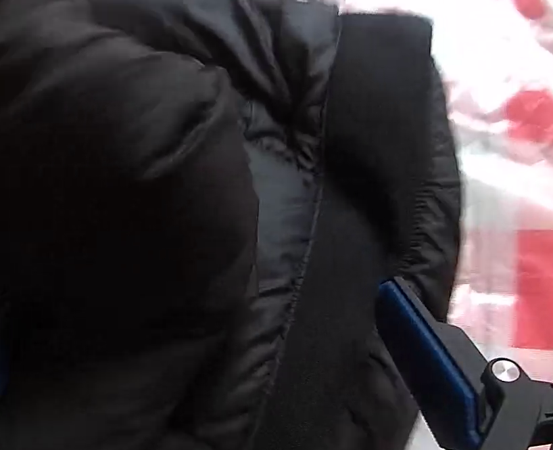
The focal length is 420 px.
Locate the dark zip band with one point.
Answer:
[314, 298]

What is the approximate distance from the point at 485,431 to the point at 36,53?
0.445ft

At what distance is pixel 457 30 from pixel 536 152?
102 mm

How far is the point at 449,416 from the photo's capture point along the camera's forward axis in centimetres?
7.8

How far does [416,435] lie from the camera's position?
0.506ft

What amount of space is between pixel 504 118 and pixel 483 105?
0.60 inches

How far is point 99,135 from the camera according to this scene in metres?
0.096

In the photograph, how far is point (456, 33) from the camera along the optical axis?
24.5 cm

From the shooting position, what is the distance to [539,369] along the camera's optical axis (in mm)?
157

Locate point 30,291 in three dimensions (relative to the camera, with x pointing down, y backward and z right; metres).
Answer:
(0.022, -0.108, -0.072)

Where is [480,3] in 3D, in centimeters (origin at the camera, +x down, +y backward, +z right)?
(-15.5, -25.4, 16.0)

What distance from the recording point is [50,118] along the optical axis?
93 millimetres

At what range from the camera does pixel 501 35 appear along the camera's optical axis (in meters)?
0.240

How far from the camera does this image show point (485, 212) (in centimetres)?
19.5
